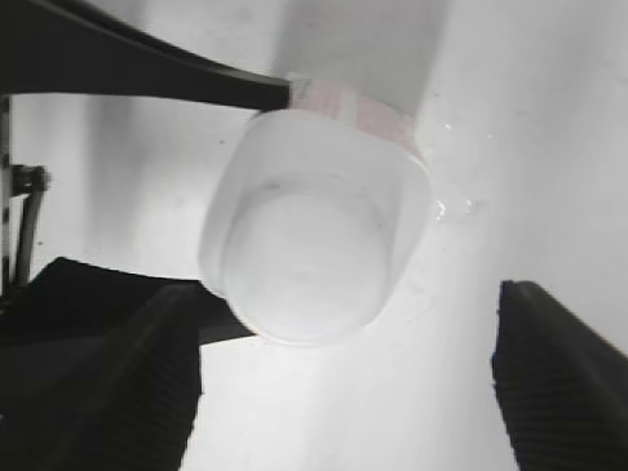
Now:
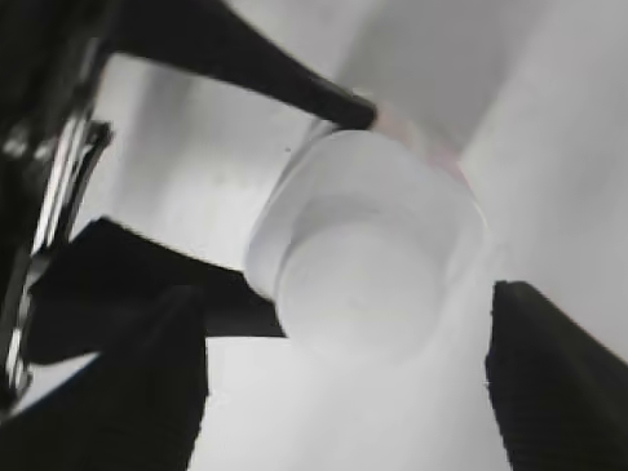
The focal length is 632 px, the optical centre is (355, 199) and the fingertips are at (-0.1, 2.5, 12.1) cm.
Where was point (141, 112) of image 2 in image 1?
[88, 145]
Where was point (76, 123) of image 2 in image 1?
out of view
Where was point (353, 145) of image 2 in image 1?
[277, 126]
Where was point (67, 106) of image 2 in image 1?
out of view
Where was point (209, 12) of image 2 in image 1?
[87, 31]
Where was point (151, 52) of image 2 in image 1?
[44, 87]
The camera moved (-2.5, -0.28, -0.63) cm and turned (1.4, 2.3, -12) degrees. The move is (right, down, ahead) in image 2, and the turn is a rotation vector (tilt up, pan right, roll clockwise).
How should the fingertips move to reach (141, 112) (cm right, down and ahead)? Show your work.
In image 1: (88, 145)
Lens distortion: small
With the camera's turn undone = (88, 145) rotated by (-1.4, -2.3, 12) degrees = (74, 102)
Shift in x = 74 - 141 = -67 px
Pixels from centre = 74 - 355 = -281 px
Depth = (focal length * move right - pixels from centre * move ahead) / shift = (632 * (-2.5) - (-281) * (-0.63)) / (-67) = (-1580 - 177.03) / (-67) = -1757.03 / (-67) = 26.2 cm
Right of the camera = (x - centre x) * depth / focal length = (141 - 355) * 26.2 / 632 = -8.9 cm
Down from the camera = (y - centre y) * depth / focal length = (112 - 199) * 26.2 / 632 = -3.6 cm
From the fingertips = (right, down, depth) - fingertips = (-8.9, -3.6, 26.2) - (-0.1, 2.5, 12.1) = (-8.8, -6.1, 14.1) cm
Between the fingers? no
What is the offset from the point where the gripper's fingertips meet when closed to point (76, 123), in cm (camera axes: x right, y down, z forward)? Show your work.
In image 1: out of view, so can't triangulate
Estimated depth ≈ 15.6 cm
Right of the camera = (x - centre x) * depth / focal length = (76 - 355) * 15.6 / 632 = -6.9 cm
Down from the camera = (y - centre y) * depth / focal length = (123 - 199) * 15.6 / 632 = -1.9 cm
From the fingertips = (right, down, depth) - fingertips = (-6.9, -1.9, 15.6) - (-0.1, 2.5, 12.1) = (-6.8, -4.4, 3.5) cm
Between the fingers? no
